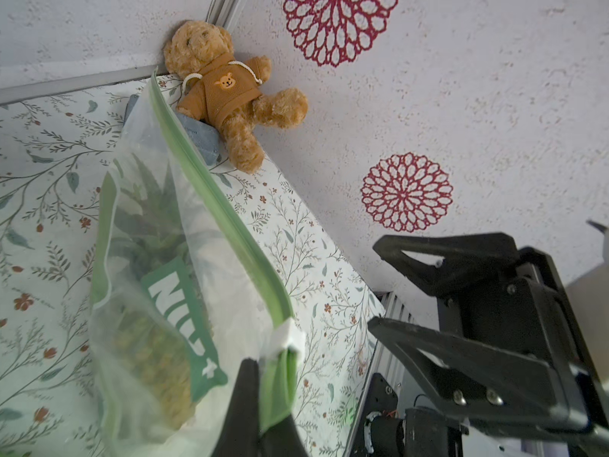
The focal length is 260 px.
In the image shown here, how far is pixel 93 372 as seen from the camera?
0.246 meters

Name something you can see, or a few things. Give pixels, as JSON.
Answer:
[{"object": "white slider", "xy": [286, 336]}, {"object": "green zip strip", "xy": [217, 206]}]

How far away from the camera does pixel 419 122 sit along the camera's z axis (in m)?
0.504

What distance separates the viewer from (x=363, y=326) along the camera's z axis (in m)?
0.581

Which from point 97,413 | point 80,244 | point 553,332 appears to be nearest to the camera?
point 553,332

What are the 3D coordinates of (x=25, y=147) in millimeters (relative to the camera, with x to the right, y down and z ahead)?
(-363, -99, 278)

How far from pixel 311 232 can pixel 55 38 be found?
0.528 metres

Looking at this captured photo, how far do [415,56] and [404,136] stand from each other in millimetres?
124

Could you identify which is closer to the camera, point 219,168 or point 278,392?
point 278,392

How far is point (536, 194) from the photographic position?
1.595 ft

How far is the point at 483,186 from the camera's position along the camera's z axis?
0.512 m

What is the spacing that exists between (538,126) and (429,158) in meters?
0.141

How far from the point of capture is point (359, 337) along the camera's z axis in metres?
0.561

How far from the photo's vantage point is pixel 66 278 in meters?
0.264

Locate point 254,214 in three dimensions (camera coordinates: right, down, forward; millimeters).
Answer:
(-101, -26, 486)

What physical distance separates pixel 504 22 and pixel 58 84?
25.89 inches

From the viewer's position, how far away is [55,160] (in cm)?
29.6

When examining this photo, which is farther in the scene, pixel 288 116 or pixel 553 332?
pixel 288 116
